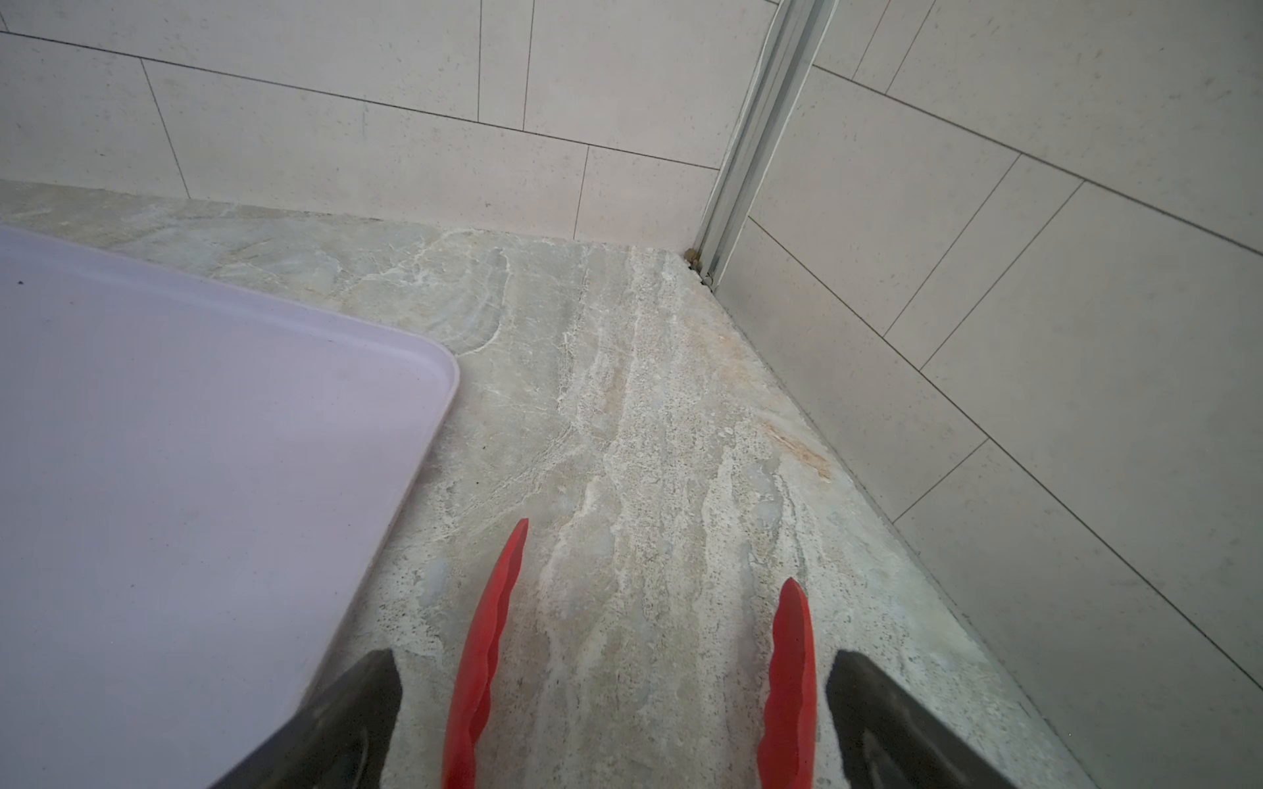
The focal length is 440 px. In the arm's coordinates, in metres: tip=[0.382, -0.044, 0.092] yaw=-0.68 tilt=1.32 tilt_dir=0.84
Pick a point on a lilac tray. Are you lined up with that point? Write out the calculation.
Lilac tray: at (221, 423)
Going straight down, the gripper lands at: (552, 780)
Error right in the picture ≈ -0.162 m
Error up in the picture ≈ 0.115 m
Picture right, in the arm's axes = (cos(yaw), sin(yaw)) = (cos(-0.68), sin(-0.68)) = (0.778, -0.629)
Picture up, in the arm's axes = (-sin(yaw), cos(yaw)) = (0.629, 0.778)
Move = error right × picture right + error up × picture up = -0.162 × (0.778, -0.629) + 0.115 × (0.629, 0.778) = (-0.054, 0.191) m
Goal = tip + move = (0.382, -0.044) + (-0.054, 0.191) = (0.328, 0.147) m
Distance to move = √((-0.054)² + 0.191²) = 0.198 m
Lined up (within 0.02 m)? 0.198 ≥ 0.02, so no
